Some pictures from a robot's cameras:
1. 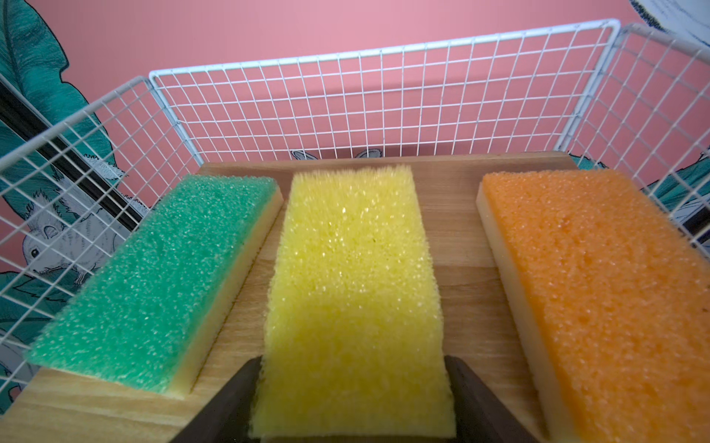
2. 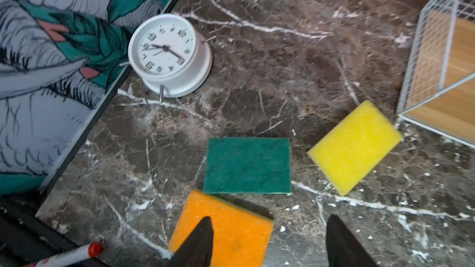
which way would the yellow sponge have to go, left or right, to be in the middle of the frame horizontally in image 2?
Left.

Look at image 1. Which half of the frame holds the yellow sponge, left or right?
Right.

